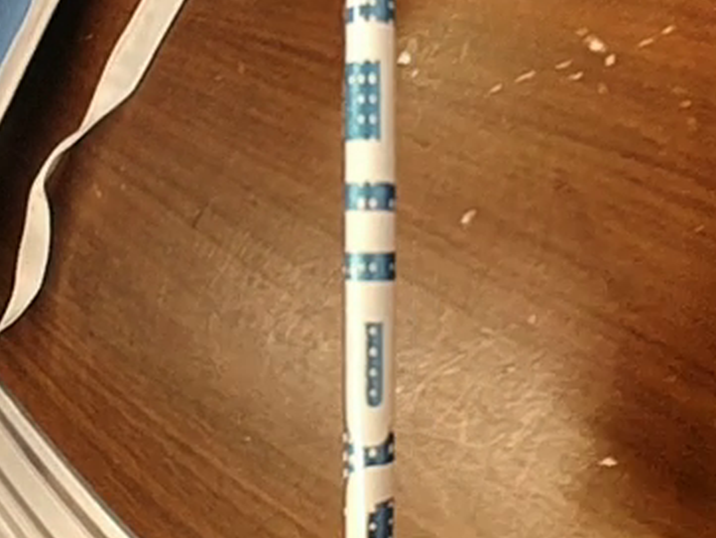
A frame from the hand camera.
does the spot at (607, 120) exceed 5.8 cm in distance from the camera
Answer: yep
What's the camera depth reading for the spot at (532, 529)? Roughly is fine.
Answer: approximately 15 cm
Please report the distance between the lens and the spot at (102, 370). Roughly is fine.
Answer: approximately 23 cm
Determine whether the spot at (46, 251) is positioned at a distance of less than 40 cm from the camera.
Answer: yep
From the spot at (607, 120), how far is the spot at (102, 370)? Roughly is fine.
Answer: approximately 19 cm
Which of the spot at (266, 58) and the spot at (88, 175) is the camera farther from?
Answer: the spot at (88, 175)
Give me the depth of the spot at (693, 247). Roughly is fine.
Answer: approximately 13 cm
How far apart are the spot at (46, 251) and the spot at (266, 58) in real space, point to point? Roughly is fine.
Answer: approximately 13 cm
